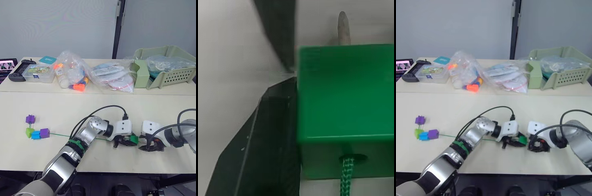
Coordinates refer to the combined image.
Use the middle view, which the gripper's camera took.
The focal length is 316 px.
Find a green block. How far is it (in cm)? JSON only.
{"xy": [352, 106], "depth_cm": 7.5}
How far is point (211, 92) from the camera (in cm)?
11.5
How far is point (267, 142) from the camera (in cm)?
6.4
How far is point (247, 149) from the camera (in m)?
0.064
